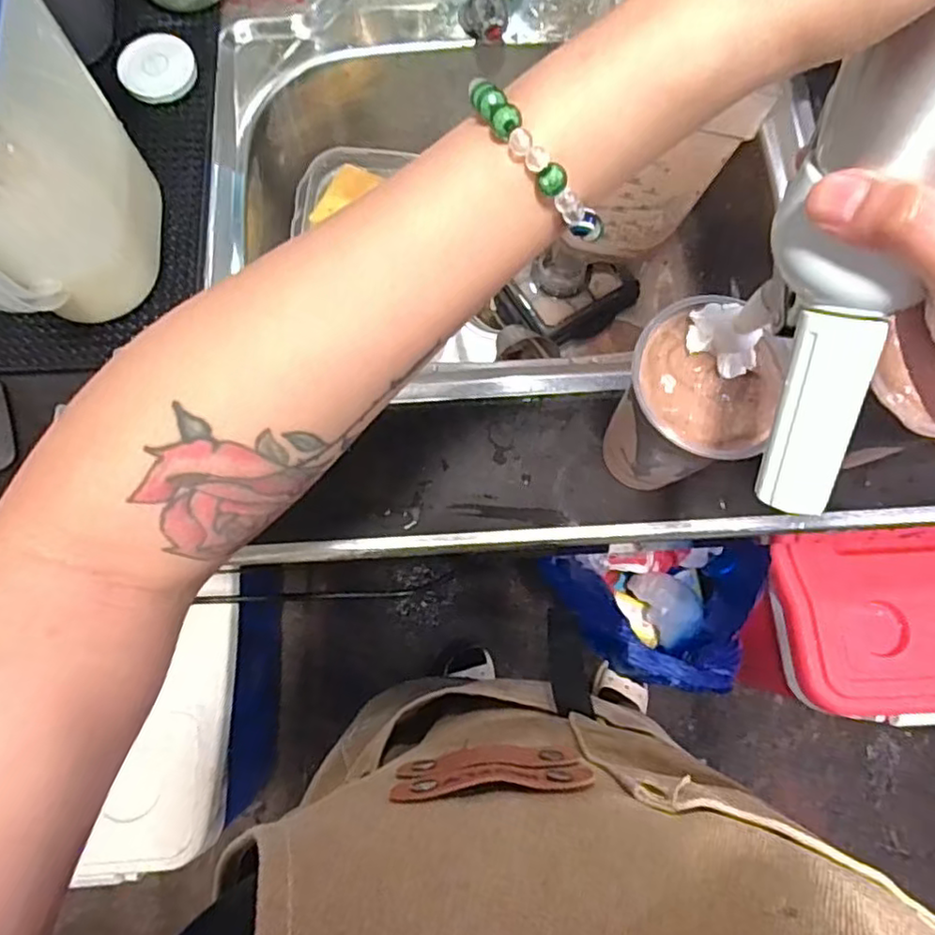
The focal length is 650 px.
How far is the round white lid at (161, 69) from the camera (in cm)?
57.2
